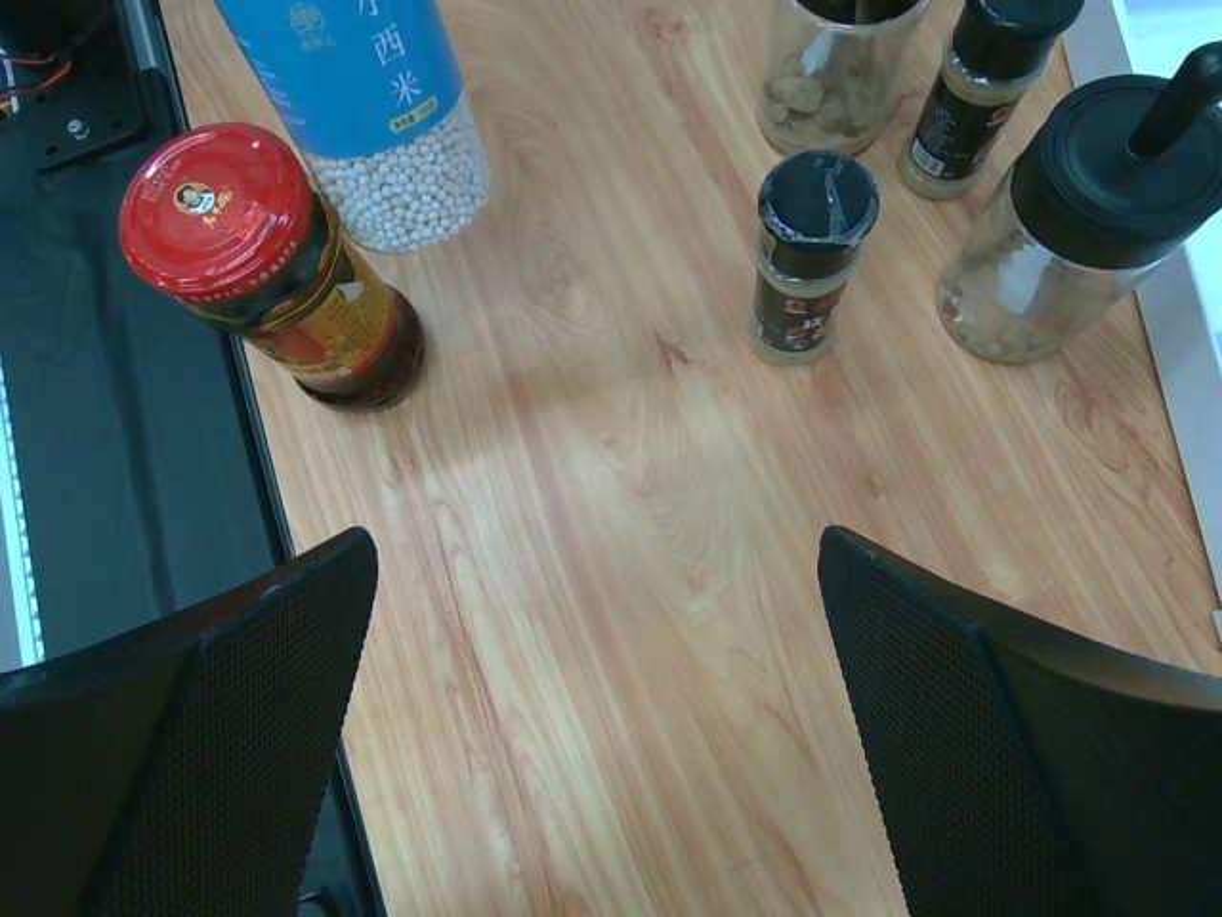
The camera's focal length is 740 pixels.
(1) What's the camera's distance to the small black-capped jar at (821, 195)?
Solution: 25.2 centimetres
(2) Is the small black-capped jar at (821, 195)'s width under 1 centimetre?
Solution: No
